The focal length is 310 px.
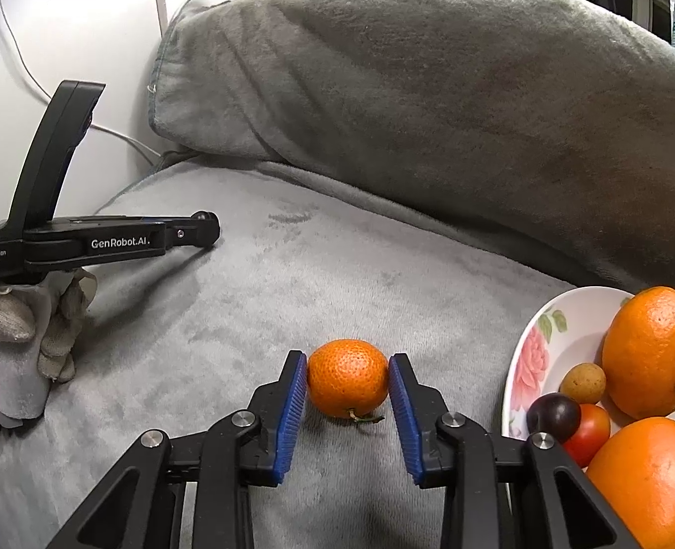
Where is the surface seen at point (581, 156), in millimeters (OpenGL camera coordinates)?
(137, 68, -122)

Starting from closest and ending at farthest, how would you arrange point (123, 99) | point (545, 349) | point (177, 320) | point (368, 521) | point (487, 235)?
point (368, 521) < point (545, 349) < point (177, 320) < point (487, 235) < point (123, 99)

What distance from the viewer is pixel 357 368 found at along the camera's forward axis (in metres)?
0.115

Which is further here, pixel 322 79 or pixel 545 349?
pixel 322 79

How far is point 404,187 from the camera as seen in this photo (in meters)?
0.225

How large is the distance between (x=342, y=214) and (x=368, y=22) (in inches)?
5.85

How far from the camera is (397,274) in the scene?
0.194m

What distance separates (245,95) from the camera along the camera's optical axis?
25.7 centimetres

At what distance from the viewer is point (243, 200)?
0.268 m

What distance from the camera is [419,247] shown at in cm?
21.1

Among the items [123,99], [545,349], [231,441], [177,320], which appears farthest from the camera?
[123,99]

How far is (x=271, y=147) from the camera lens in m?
0.282

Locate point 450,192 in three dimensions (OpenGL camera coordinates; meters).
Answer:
(0.079, 0.058, -0.201)

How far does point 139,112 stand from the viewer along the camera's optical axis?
0.968 ft

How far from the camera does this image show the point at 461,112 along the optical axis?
15.4cm

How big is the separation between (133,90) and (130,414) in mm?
373

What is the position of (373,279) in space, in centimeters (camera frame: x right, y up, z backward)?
(2.3, -0.3, -19.2)

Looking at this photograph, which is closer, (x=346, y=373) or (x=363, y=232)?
(x=346, y=373)

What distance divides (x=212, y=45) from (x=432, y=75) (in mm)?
239

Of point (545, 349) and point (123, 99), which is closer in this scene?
point (545, 349)

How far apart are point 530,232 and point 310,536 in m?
0.220

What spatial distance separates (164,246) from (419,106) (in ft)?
0.569

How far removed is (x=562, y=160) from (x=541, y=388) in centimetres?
12.6
